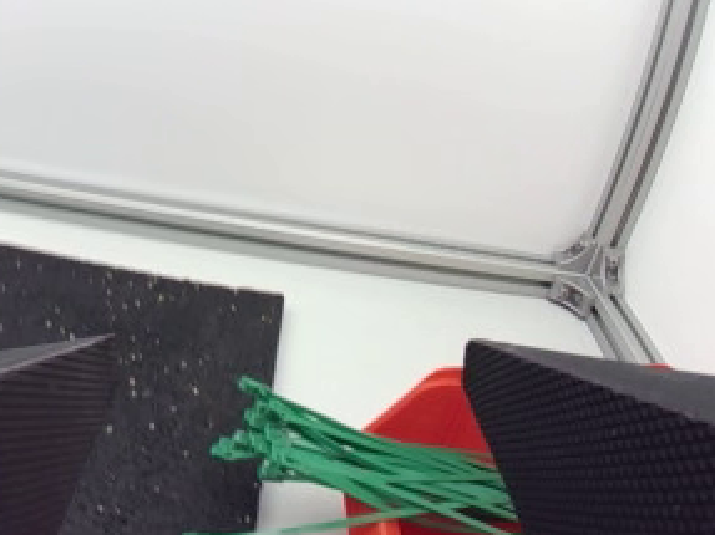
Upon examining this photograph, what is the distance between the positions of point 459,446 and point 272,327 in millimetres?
212

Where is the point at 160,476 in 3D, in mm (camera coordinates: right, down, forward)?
(-126, 142, 342)

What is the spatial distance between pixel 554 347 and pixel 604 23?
1.151 ft

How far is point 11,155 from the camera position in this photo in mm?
588

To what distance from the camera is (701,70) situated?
49.0 cm

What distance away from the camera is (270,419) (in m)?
0.320

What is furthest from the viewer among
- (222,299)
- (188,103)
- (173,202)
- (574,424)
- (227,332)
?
(173,202)

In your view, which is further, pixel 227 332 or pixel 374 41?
pixel 374 41

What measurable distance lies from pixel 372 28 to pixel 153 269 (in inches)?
13.09

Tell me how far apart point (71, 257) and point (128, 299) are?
10.8cm

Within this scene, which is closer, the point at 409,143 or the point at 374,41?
the point at 374,41

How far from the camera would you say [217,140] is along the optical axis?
1.941 ft

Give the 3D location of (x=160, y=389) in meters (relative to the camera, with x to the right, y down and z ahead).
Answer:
(-0.148, 0.096, 0.408)

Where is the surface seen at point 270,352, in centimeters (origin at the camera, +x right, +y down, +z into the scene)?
(-7.2, 7.2, 47.0)

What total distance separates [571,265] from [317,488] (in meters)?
0.421

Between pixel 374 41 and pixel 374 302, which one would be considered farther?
pixel 374 302

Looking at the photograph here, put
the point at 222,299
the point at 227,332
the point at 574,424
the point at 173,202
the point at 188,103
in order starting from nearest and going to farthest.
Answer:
1. the point at 574,424
2. the point at 227,332
3. the point at 222,299
4. the point at 188,103
5. the point at 173,202

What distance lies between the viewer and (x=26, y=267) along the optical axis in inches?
19.01

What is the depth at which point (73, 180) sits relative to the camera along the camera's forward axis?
0.600 meters

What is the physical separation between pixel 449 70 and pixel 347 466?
1.362 feet

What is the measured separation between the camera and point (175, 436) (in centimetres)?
37.4

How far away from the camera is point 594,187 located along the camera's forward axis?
63.5 cm

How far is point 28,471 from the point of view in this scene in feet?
0.225
